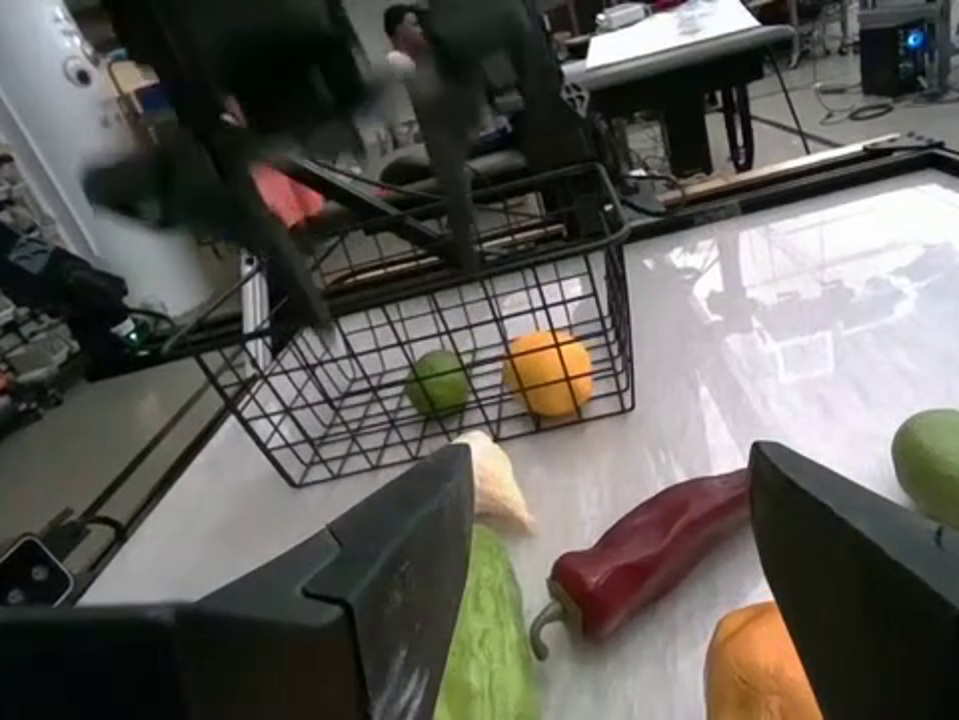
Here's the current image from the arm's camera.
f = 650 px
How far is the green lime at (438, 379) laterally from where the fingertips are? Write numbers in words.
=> left by four inches
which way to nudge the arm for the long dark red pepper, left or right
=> right
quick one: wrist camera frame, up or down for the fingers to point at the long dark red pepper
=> down
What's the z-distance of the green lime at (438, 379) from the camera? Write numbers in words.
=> eighteen inches
